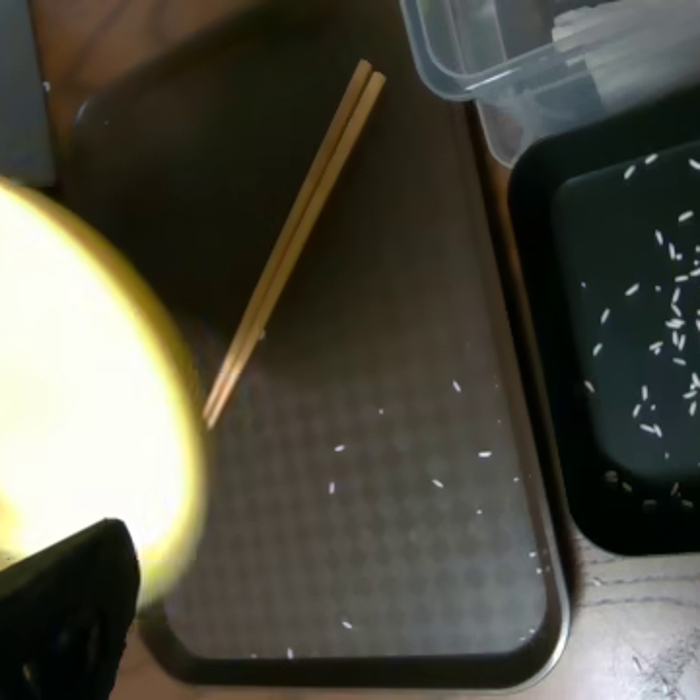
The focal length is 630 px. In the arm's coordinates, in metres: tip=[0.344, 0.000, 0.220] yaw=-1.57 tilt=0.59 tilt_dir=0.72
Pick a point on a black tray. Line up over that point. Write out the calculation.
Black tray: at (586, 222)
Going straight down, the gripper lands at: (633, 423)
Gap right in the picture ≈ -0.023 m
Gap up in the picture ≈ 0.099 m
Picture right, in the arm's axes = (cos(yaw), sin(yaw)) = (cos(-1.57), sin(-1.57)) = (0.001, -1.000)
Picture up, in the arm's axes = (-sin(yaw), cos(yaw)) = (1.000, 0.001)
Move = gap right × picture right + gap up × picture up = -0.023 × (0.001, -1.000) + 0.099 × (1.000, 0.001) = (0.099, 0.023) m
New position = tip + move = (0.344, 0.000) + (0.099, 0.023) = (0.443, 0.023) m
Length of the move = √(0.099² + 0.023²) = 0.102 m
Lined up already (within 0.02 m)? 0.102 ≥ 0.02, so no
